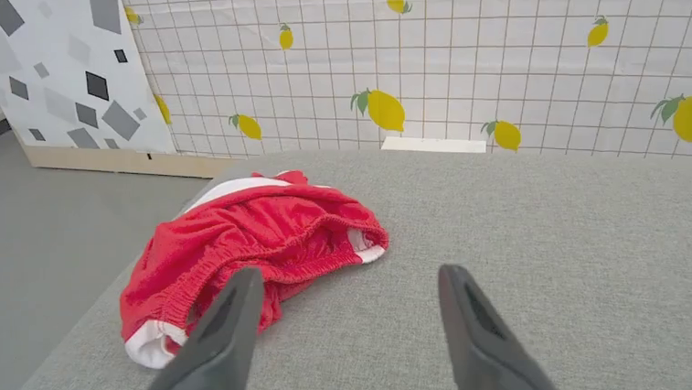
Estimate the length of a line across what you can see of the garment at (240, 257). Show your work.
Real span ≈ 18.4 cm
Edge pixels: (122, 332), (342, 194)
Span in the image = √((342 - 122)² + (332 - 194)²) = 260 px
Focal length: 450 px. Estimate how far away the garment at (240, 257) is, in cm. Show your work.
Distance = focal length · real span / span in the image = 450 · 18.4 / 260 = 31.8 cm
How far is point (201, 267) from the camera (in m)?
0.273
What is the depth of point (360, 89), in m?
0.968
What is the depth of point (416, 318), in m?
0.294
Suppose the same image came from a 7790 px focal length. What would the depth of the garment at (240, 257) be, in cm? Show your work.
Distance = focal length · real span / span in the image = 7790 · 18.4 / 260 = 551.3 cm
